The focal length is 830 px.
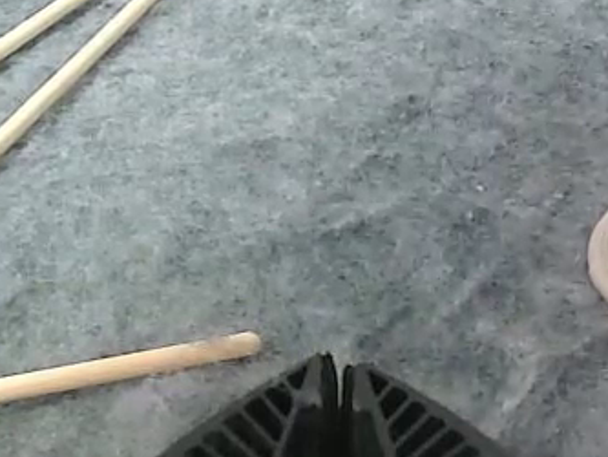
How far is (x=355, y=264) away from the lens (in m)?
0.206

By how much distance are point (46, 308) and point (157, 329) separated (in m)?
0.031

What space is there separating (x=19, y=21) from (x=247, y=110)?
9.2 cm

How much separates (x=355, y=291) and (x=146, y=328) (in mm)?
51

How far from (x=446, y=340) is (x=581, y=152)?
0.065 metres

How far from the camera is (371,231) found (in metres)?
0.210

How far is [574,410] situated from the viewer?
0.175m

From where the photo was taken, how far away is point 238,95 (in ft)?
0.800

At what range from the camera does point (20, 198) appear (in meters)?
0.237

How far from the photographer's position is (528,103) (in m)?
0.224

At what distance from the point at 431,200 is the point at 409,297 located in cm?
2.9

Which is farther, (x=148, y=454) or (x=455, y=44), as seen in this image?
(x=455, y=44)

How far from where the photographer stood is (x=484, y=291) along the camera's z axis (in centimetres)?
19.5

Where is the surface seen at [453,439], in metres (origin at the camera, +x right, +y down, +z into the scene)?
(0.020, 0.029, 0.113)

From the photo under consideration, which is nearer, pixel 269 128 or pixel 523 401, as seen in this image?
pixel 523 401

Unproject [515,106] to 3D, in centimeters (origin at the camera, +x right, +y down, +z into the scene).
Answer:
(5.8, -3.3, 22.4)

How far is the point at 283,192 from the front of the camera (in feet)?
0.727

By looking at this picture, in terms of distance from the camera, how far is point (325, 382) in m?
0.132

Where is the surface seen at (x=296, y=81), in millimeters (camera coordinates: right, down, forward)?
(-2, -43, 243)
